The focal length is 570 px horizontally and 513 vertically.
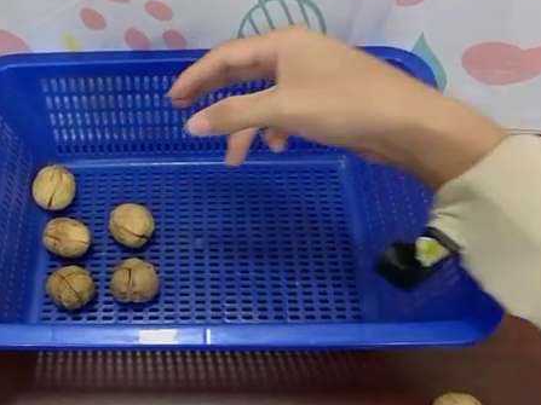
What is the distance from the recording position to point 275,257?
1.539 ft

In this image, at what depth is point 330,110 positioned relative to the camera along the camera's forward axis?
31.1cm

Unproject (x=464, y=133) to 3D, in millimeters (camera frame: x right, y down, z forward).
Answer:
(91, -35, 305)

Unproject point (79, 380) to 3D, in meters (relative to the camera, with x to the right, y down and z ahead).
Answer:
(-0.139, 0.145, 0.392)

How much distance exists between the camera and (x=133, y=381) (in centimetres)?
40.0

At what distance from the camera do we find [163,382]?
0.405m

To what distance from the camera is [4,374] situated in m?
0.387

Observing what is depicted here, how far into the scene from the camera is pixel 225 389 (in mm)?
405

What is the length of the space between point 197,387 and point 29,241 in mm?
189

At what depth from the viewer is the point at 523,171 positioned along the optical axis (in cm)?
29.3

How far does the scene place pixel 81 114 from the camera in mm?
486

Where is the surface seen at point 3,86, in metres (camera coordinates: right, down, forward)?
(-0.206, -0.101, 0.436)

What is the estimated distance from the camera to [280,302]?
44.6 cm

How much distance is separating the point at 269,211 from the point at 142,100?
150 mm
